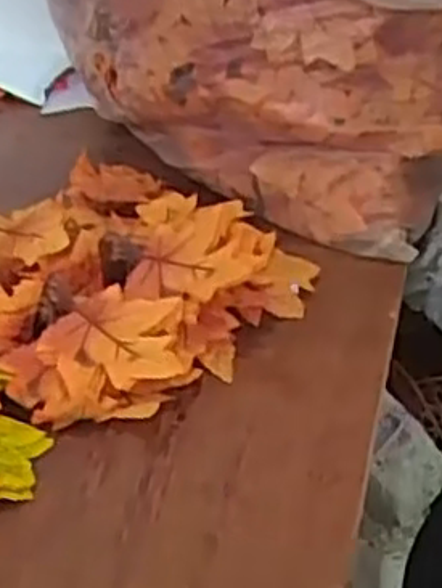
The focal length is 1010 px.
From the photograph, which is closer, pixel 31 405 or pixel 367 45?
pixel 31 405

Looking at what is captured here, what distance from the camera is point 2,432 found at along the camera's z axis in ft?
1.894

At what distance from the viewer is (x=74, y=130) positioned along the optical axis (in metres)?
1.052

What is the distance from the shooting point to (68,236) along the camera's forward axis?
0.748 metres

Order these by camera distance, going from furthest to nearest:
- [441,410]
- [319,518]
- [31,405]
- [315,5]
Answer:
[441,410]
[315,5]
[31,405]
[319,518]

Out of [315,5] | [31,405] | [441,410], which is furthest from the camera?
[441,410]

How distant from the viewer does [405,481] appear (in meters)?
0.724

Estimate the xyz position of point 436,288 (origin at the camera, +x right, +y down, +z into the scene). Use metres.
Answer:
(0.181, -0.005, 0.835)

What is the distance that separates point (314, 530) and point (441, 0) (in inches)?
17.06

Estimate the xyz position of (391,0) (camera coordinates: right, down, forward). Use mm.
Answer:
(125, -215, 731)

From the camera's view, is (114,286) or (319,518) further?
(114,286)

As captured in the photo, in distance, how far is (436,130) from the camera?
0.784m

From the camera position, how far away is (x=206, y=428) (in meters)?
0.597

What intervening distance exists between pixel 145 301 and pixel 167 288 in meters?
0.017

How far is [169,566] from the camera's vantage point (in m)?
0.488

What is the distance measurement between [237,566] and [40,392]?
7.30 inches

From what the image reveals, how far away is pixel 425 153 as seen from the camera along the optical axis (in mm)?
782

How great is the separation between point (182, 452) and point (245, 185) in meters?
0.321

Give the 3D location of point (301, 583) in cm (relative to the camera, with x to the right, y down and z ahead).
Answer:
(3.8, 13.6, 47.0)

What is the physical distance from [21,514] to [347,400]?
0.645 ft

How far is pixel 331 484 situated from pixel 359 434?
48 millimetres

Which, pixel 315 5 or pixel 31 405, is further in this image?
pixel 315 5

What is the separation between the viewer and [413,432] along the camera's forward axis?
764 mm
